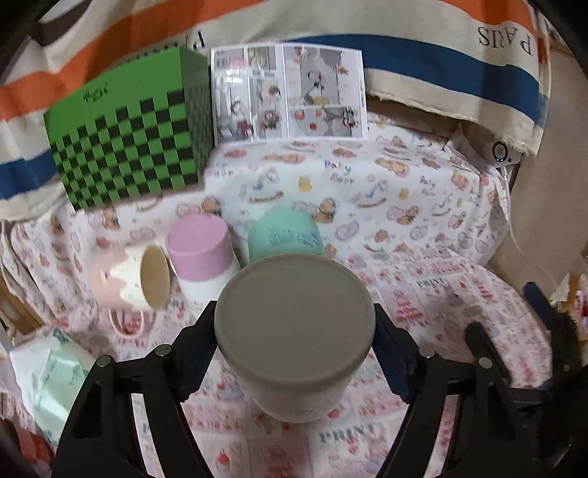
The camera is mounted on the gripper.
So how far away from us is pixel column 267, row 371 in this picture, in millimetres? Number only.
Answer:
73
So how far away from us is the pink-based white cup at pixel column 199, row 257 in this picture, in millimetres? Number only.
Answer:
182
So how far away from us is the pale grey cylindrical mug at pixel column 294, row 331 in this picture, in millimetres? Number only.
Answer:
87
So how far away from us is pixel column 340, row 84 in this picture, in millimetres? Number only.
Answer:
267
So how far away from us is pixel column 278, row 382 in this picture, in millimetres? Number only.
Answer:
70
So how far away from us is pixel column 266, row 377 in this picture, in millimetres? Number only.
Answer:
71
